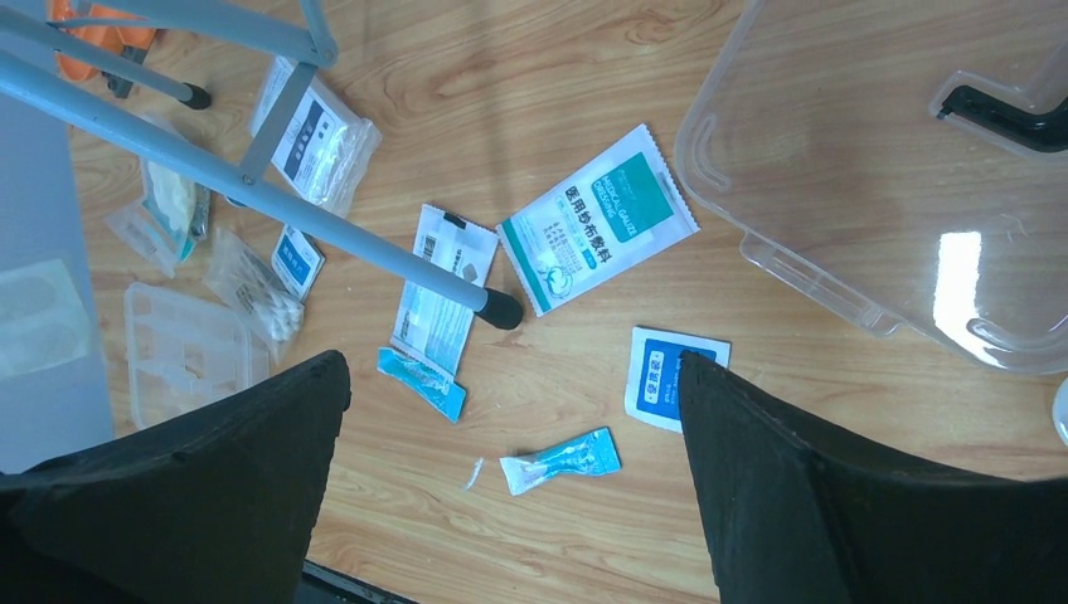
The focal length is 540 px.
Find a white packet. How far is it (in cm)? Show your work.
Position in the image: (610, 217)
Edges: (513, 262), (670, 177)
Size in the image = √((670 − 513)² + (262 − 177)²) = 179 px
Real size ≈ 10.0 cm
Depth = focal length × real size / size in the image = 540 × 10.0 / 179 = 30.2 cm
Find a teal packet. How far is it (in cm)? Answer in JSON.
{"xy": [583, 456], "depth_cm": 30.5}
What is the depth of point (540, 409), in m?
0.320
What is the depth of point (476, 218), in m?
0.328
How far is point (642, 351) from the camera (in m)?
0.281
